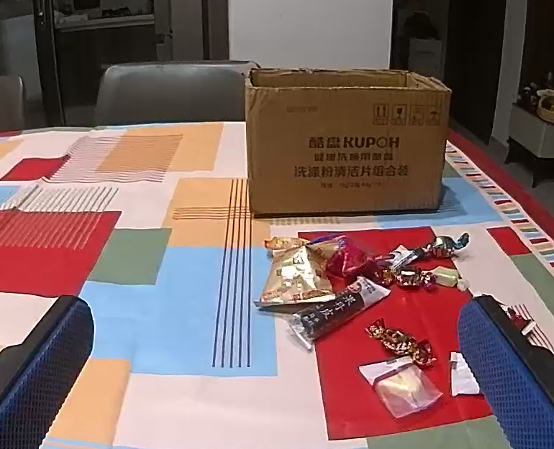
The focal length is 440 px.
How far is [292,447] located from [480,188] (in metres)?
0.48

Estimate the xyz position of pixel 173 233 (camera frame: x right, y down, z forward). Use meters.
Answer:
(-0.117, 0.011, 0.496)

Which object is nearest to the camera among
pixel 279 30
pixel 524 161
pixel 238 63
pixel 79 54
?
pixel 238 63

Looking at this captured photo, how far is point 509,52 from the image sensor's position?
7.841 feet

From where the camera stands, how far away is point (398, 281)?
16.06 inches

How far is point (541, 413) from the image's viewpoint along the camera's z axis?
6.9 centimetres

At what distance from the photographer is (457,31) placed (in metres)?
3.11

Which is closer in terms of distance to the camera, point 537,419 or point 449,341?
point 537,419

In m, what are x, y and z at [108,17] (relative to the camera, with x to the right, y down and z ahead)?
(-1.421, -1.696, 3.204)

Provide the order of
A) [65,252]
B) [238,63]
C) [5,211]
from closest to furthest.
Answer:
[65,252], [5,211], [238,63]

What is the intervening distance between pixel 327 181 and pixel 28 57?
64.83 inches

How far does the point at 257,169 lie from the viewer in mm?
490

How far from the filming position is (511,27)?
2.32 meters

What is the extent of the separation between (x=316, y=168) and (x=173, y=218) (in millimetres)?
180

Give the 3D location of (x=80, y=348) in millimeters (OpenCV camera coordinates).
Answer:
(-49, 33, 102)

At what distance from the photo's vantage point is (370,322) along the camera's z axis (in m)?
0.37

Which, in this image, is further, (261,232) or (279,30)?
(279,30)

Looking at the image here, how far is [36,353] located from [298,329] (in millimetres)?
281

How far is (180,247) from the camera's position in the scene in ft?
1.54

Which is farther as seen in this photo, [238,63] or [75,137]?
[238,63]

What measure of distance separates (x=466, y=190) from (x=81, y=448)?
21.99 inches

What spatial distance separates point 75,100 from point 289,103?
3601 mm

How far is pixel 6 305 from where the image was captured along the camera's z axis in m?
0.37
